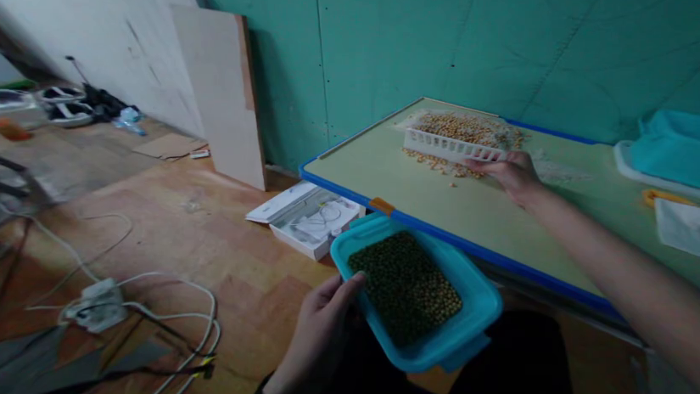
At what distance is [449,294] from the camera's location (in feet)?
1.36

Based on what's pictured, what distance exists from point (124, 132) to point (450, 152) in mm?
2327

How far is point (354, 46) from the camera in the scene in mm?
620

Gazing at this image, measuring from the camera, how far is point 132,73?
1568 millimetres

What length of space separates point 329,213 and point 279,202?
9.77 inches

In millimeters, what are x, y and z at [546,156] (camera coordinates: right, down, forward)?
(370, -96, 442)

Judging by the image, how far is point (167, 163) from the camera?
5.253 feet

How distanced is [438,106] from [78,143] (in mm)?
2282

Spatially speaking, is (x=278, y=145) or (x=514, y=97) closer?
(x=514, y=97)

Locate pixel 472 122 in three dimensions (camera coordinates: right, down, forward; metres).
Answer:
(0.259, -0.204, 0.502)

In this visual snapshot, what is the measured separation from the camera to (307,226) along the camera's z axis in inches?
45.86

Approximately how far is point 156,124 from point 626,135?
253.1 centimetres

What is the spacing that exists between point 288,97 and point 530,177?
94.1cm

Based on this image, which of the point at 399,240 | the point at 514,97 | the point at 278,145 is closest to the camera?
the point at 399,240

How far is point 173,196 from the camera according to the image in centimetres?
143.5

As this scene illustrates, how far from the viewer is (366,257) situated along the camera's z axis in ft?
1.47

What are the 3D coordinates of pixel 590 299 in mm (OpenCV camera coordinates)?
(246, 137, 273)

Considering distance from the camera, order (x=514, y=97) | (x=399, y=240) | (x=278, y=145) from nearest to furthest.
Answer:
(x=399, y=240) → (x=514, y=97) → (x=278, y=145)

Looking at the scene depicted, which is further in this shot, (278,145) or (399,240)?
(278,145)

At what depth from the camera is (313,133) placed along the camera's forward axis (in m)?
1.07

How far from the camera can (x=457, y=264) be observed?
14.49 inches

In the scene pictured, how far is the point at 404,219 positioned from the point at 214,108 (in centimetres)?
112.1
